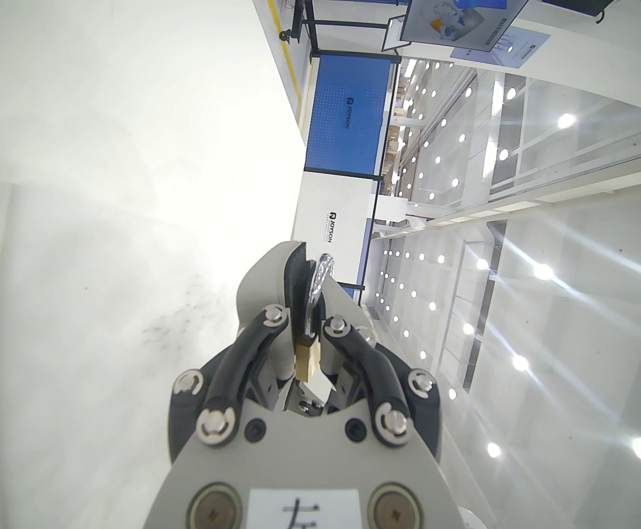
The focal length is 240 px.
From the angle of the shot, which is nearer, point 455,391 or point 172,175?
point 172,175

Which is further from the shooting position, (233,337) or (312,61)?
(312,61)

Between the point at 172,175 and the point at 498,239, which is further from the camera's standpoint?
the point at 498,239

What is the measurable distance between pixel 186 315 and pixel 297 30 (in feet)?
8.58

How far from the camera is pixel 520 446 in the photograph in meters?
3.54

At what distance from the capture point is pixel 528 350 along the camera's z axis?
3.67 meters

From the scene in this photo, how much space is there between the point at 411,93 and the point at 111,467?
8.30 meters

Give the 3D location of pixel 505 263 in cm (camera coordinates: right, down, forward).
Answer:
(356.3, -0.6, 427.2)

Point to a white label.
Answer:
(303, 511)

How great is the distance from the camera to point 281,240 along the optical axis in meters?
0.55

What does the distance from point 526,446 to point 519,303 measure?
7.478 feet

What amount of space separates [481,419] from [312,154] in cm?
559.9

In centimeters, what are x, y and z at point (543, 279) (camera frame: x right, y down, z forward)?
(367.3, 24.9, 358.7)

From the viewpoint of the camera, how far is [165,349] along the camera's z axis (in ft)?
0.68

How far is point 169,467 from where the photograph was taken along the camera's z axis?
250 mm

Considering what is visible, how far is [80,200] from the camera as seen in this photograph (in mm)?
118

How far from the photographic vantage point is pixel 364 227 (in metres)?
3.04

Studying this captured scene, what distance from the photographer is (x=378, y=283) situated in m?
7.35
